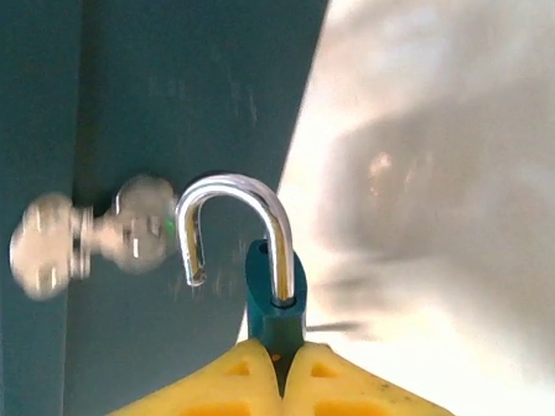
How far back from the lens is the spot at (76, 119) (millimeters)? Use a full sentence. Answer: From the viewpoint of this photo, the spot at (76, 119) is 82 millimeters away.
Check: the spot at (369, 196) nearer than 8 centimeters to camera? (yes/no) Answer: No.
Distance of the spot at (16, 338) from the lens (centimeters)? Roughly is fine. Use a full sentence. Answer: Along the camera's viewing axis, the spot at (16, 338) is 10 centimeters out.
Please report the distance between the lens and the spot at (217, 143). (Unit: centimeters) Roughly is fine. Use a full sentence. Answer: The z-distance from the camera to the spot at (217, 143) is 11 centimeters.
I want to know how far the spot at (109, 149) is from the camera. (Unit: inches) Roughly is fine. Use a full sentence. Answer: From the viewpoint of this photo, the spot at (109, 149) is 4 inches away.
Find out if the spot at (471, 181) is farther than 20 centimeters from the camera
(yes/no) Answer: No.
